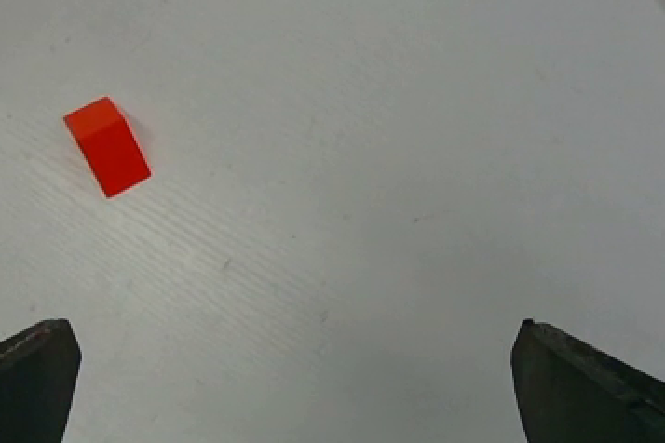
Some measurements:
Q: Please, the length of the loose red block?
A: About 1.9 inches.
